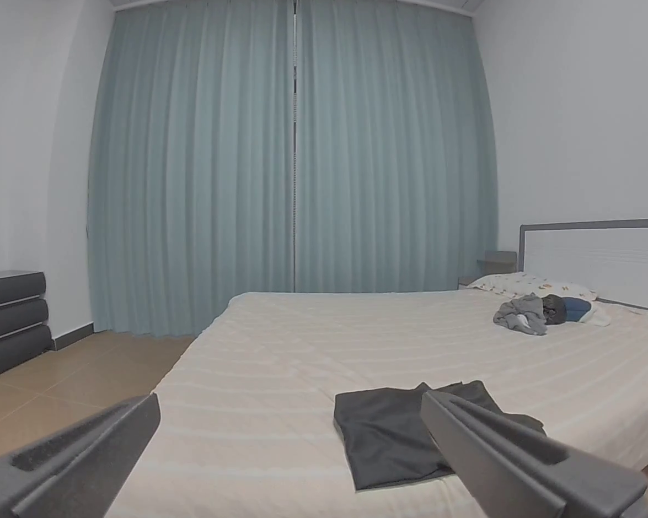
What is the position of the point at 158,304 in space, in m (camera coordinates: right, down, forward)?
(-1.245, 0.350, 1.937)

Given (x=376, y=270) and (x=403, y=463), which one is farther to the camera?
(x=376, y=270)

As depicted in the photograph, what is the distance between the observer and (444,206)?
218.4 cm

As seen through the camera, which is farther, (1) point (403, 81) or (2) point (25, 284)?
(1) point (403, 81)

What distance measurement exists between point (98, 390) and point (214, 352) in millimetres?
986

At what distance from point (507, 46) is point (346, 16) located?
1351mm

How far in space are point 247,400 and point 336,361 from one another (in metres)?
0.284

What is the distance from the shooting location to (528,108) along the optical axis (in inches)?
69.57

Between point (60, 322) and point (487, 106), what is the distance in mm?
3789

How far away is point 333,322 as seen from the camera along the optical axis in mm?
1107

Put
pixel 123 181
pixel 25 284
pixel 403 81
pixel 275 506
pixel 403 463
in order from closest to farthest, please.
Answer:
pixel 275 506, pixel 403 463, pixel 25 284, pixel 123 181, pixel 403 81

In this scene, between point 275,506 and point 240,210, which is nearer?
point 275,506

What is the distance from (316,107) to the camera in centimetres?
199.3

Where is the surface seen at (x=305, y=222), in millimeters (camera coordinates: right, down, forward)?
(-128, -261, 2035)

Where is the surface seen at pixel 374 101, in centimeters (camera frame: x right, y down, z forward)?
(41.0, -121.0, 205.6)

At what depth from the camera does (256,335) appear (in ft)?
2.976

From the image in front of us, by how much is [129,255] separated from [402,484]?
87.42 inches

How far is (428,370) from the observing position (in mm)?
677

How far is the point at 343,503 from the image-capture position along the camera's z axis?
0.990ft

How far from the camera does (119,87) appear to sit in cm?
174.9

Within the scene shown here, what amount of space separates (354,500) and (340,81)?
2.391 m

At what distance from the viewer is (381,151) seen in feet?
6.833

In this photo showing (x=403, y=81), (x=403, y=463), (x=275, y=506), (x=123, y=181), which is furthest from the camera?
(x=403, y=81)
